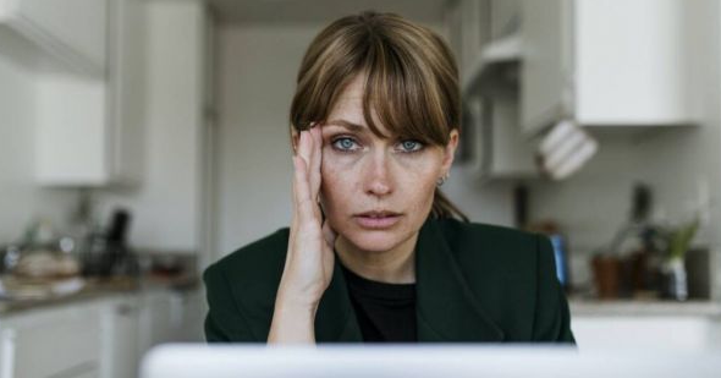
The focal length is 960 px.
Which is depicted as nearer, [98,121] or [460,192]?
[98,121]

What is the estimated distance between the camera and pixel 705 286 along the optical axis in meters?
2.64

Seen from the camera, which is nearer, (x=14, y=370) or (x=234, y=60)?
(x=14, y=370)

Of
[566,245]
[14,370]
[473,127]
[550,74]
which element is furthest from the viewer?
[473,127]

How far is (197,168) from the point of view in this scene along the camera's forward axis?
546 cm

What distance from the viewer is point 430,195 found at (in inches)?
48.8

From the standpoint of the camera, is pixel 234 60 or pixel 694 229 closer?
pixel 694 229

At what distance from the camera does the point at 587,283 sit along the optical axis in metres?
3.90

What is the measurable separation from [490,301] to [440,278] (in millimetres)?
75

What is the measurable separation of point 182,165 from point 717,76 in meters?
3.43

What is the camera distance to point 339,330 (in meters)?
1.26

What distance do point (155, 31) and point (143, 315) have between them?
1932 mm

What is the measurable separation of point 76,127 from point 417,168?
344 centimetres

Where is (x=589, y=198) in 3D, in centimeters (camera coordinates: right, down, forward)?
(105, 4, 437)

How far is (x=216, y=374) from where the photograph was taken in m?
0.50

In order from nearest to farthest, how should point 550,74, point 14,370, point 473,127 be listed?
point 14,370
point 550,74
point 473,127

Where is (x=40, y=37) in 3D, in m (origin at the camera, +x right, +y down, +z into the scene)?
(-1.10, -0.52, 3.30)

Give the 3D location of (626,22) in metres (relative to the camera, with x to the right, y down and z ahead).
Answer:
(0.80, -0.50, 2.88)

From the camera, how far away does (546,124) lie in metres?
3.30

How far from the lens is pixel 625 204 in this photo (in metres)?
4.06

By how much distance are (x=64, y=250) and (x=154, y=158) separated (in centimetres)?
133

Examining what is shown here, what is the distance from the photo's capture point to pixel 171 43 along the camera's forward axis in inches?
214

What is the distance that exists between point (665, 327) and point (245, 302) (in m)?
1.63
